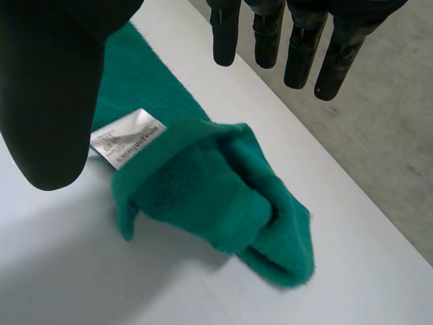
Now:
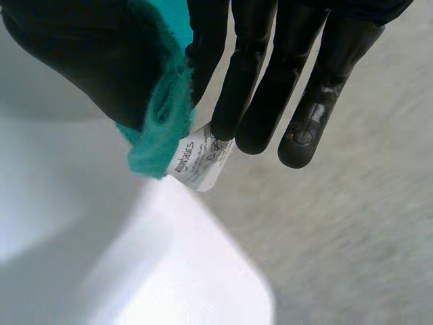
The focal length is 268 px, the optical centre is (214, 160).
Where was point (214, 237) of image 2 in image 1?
[379, 215]
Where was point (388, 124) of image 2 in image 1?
out of view
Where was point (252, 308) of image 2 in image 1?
out of view
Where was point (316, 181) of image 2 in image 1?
out of view
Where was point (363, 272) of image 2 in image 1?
out of view
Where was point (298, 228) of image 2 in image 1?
out of view
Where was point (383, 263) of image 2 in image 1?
out of view
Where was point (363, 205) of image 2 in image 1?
out of view
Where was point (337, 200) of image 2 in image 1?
out of view
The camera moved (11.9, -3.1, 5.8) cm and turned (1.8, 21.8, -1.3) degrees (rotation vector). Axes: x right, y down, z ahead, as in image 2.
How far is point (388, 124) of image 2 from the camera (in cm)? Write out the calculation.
Same point in image 1: out of view, so can't triangulate
Depth ≈ 53.7 cm
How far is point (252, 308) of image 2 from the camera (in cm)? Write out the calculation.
Same point in image 1: out of view, so can't triangulate
Depth ≈ 54.1 cm
